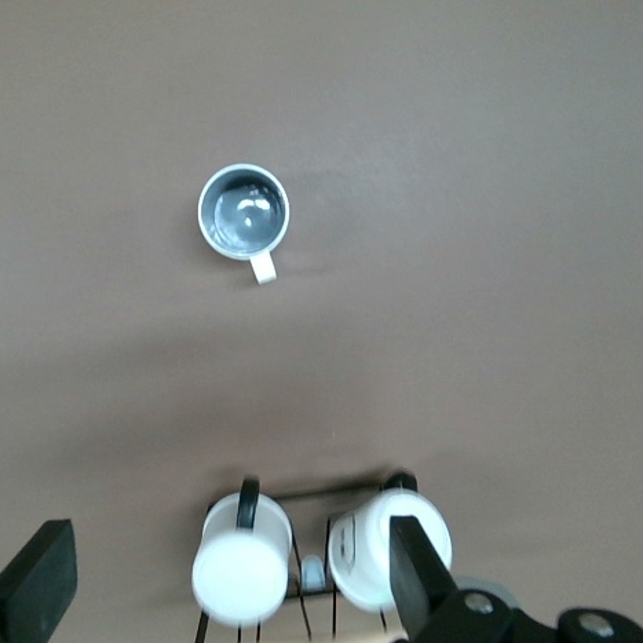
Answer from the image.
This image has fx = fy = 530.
Operator: how big is the cup seen at x=241, y=563 lengthwise
Use cm.
Robot: 13.0 centimetres.
Operator: Looking at the cup seen at x=241, y=563, how wide is it (cm)?
Robot: Around 8.1 centimetres, I'd say.
